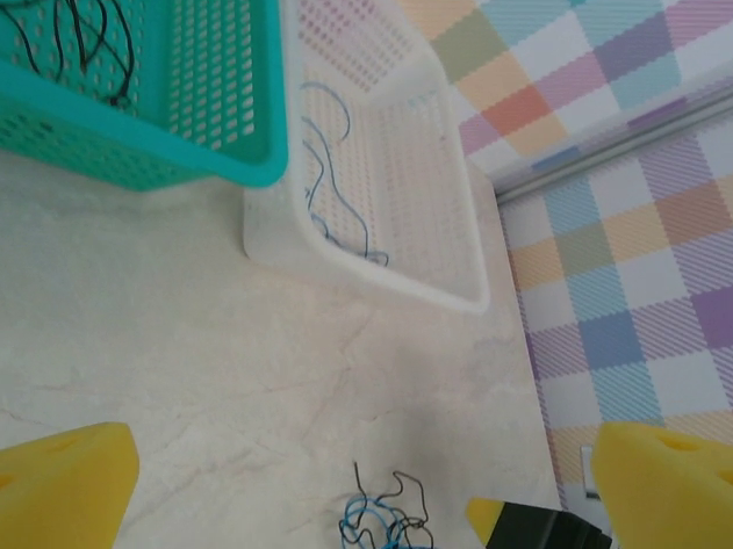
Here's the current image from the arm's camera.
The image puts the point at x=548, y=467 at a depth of 72 cm.
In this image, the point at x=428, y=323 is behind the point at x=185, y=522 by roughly 29 cm.
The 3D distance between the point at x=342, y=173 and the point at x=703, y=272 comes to 61 cm.
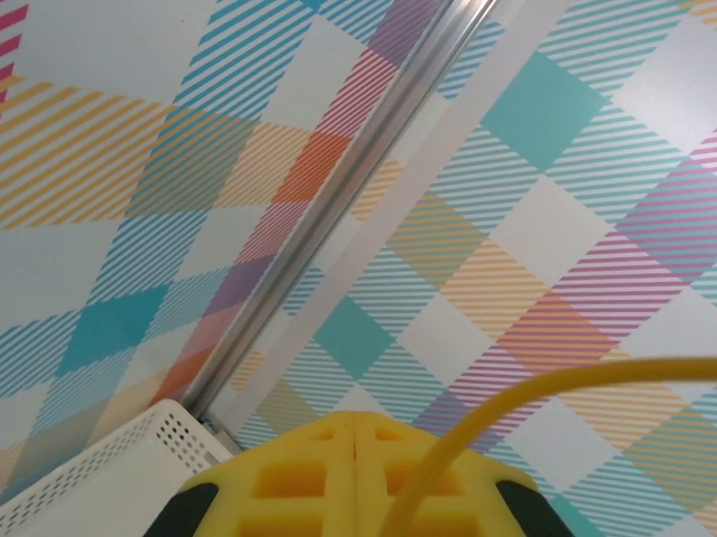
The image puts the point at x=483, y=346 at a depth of 52 cm.
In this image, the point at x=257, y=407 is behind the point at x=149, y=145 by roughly 41 cm.
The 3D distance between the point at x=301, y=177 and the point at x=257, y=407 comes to 39 cm.
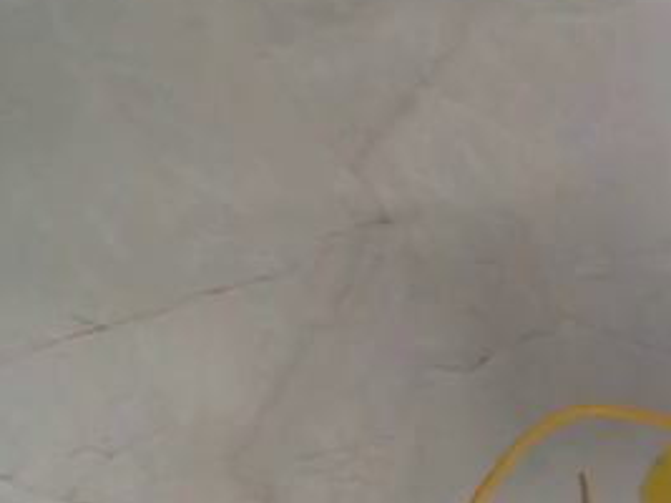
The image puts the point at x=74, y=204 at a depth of 23 cm.
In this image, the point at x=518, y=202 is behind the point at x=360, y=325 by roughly 5 cm.
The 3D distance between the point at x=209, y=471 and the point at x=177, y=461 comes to 1 cm.
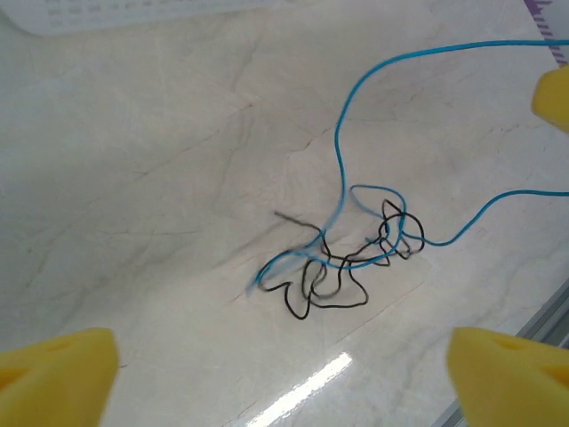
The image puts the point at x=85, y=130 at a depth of 21 cm.
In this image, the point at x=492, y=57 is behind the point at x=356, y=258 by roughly 15 cm.
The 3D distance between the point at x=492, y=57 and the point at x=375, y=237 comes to 31 cm.
